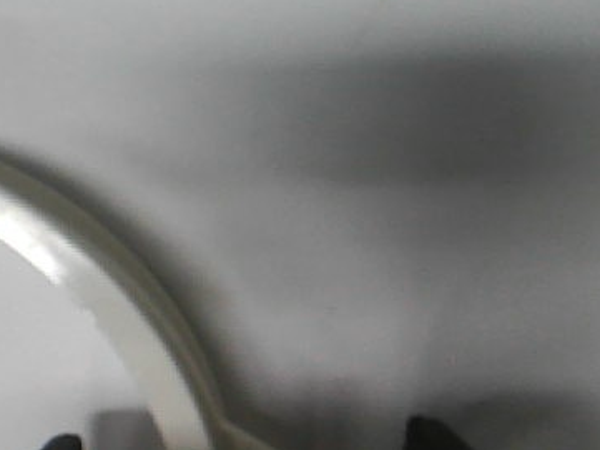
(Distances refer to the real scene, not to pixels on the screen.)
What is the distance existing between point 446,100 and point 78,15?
0.178ft

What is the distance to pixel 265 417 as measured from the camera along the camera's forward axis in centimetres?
12.3

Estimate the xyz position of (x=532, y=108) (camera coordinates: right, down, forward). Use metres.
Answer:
(0.033, -0.016, 0.122)

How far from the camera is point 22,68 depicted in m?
0.118

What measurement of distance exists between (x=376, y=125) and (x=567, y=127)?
0.027 metres

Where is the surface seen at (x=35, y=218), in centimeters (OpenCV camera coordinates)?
(-3.3, -0.1, 10.1)

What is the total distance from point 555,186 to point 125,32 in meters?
0.066

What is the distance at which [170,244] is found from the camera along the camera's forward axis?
4.77 inches

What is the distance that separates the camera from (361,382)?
0.406ft

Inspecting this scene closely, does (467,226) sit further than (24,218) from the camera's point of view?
Yes

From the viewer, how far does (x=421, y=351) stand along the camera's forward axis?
0.124 m

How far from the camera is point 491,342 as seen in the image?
124 mm

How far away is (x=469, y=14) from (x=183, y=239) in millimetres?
52

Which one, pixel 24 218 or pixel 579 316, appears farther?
pixel 579 316

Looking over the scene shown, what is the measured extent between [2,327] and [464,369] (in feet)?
0.231

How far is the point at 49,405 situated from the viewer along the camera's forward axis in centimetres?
12.3

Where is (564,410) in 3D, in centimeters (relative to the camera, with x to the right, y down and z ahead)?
(3.9, 2.8, 12.5)

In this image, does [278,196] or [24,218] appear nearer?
[24,218]

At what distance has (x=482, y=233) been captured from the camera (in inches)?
4.83

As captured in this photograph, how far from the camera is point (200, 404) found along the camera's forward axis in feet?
0.344

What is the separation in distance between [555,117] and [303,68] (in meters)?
0.037
